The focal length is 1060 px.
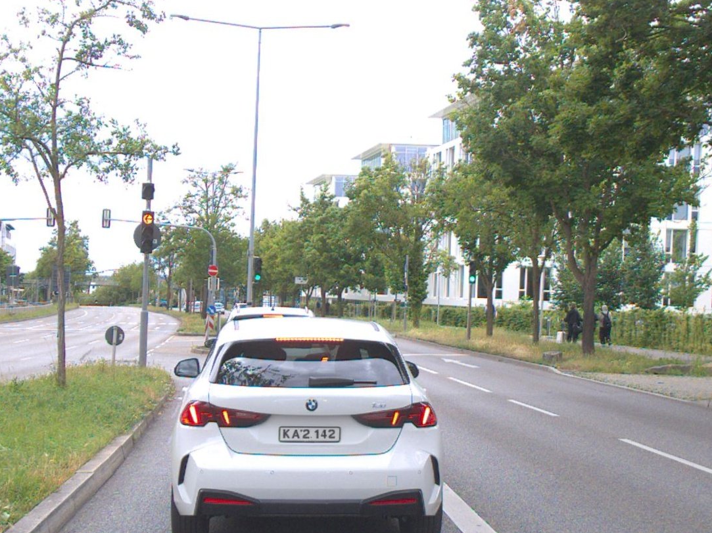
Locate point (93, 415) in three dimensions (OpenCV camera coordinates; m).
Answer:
(-3.13, 1.69, 12.45)

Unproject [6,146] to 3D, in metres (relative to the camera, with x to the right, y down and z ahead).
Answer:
(-4.95, -1.62, 14.86)

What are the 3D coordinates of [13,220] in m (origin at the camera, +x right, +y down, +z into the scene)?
(-18.49, -2.41, 56.59)

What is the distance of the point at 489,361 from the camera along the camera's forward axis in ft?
108

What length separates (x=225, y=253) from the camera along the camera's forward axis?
211 ft

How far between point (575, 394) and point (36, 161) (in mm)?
10816

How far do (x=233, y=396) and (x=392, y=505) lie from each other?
3.83 feet

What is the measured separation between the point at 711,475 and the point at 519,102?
22.0 metres

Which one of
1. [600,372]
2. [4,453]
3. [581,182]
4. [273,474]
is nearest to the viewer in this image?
[273,474]

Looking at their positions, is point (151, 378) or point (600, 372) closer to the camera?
point (151, 378)

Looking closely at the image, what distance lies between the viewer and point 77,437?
10588 millimetres

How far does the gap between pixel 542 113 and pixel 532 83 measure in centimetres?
238

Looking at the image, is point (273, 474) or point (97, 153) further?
point (97, 153)

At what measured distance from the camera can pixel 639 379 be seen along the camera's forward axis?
2486 cm

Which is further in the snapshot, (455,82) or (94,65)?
(455,82)

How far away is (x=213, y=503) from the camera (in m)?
6.14

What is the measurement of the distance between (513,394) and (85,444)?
11.9 m

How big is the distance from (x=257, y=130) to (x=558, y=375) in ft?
55.0

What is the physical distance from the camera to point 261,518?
20.9 feet

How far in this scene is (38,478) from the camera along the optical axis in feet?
27.0

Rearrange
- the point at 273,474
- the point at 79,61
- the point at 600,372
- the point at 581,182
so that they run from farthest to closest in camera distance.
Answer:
the point at 581,182 → the point at 600,372 → the point at 79,61 → the point at 273,474

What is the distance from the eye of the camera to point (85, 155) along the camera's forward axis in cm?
1531

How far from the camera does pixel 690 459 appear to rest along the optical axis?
11.5 m
